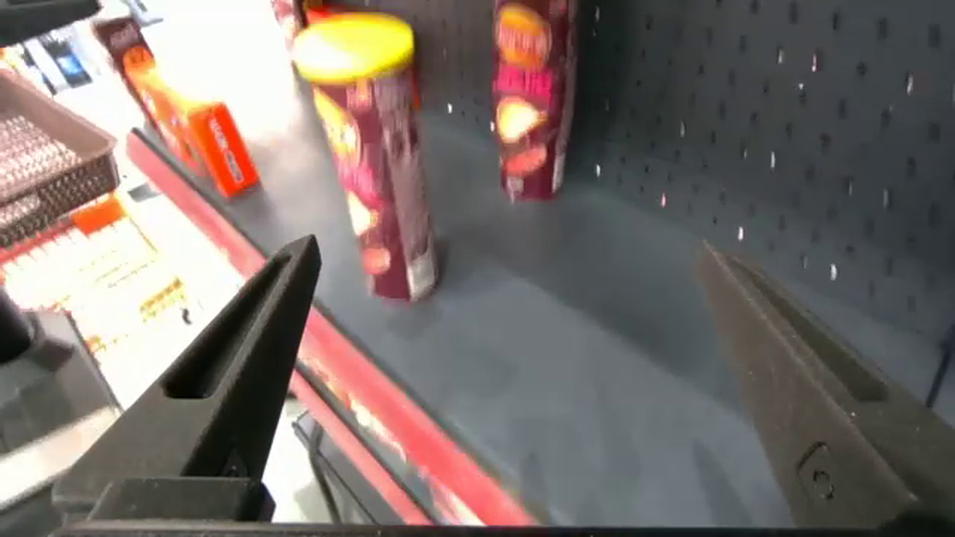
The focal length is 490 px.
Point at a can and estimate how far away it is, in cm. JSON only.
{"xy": [534, 23], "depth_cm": 38.5}
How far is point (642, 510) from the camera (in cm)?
29.8
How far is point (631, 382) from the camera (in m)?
0.36
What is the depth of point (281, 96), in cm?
71.0
